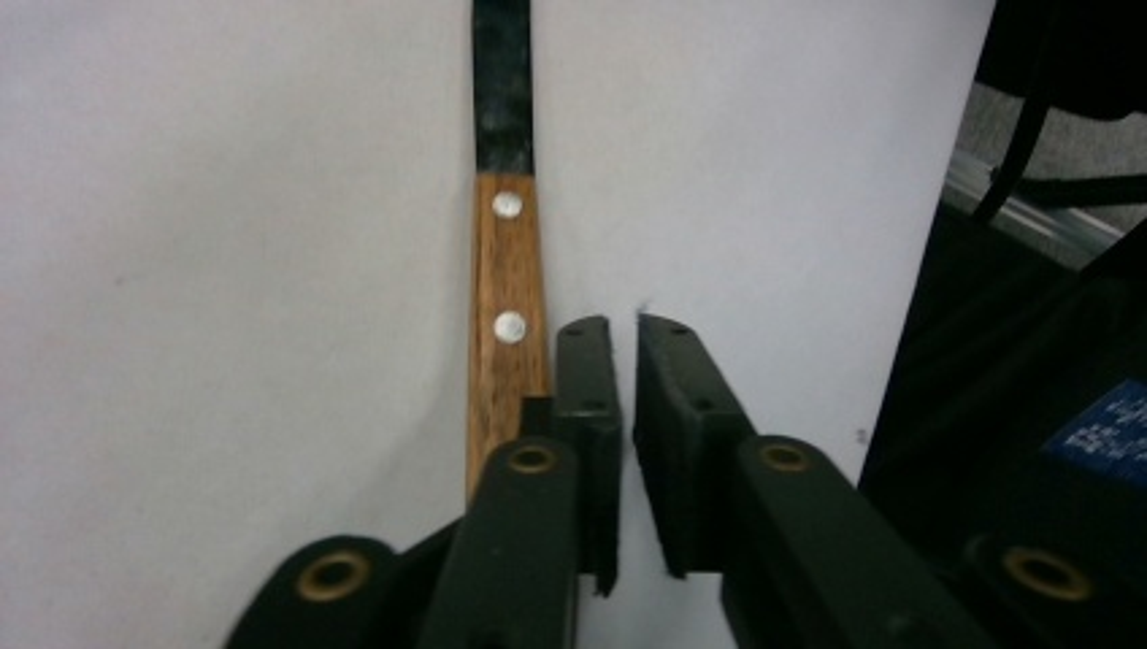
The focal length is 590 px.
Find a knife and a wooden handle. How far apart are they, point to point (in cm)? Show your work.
Knife: at (507, 298), depth ≈ 10.0 cm
Wooden handle: at (507, 361), depth ≈ 9.5 cm
Gap in the image plane ≈ 1.0 cm
Depth gap = 10.0 - 9.5 = 0.5 cm
Distance = √(gap in the image plane² + depth gap²) = √(1.0² + 0.5²) = 1.1 cm
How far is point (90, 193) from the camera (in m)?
0.115
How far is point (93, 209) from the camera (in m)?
0.113
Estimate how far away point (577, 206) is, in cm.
13.4
